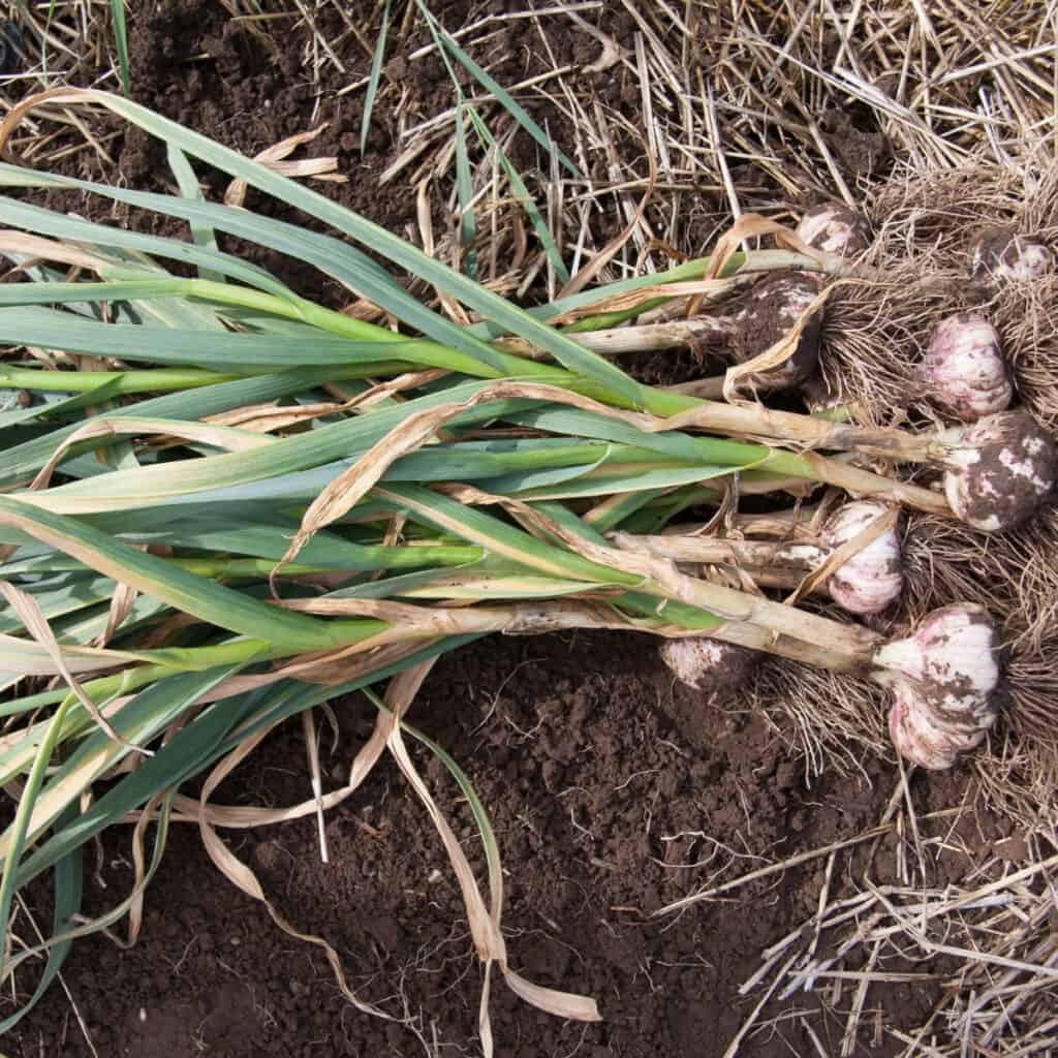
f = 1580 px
Estimate the real-world distance between the garlic stalk located at x=803, y=558 and the spot at x=192, y=411. Round it. 26 cm
Estimate the real-world distance between the spot at x=851, y=574 and the spot at x=593, y=722. Round it. 13 cm
Which would the camera see as farther away: the spot at x=192, y=411 or the spot at x=859, y=791? The spot at x=859, y=791
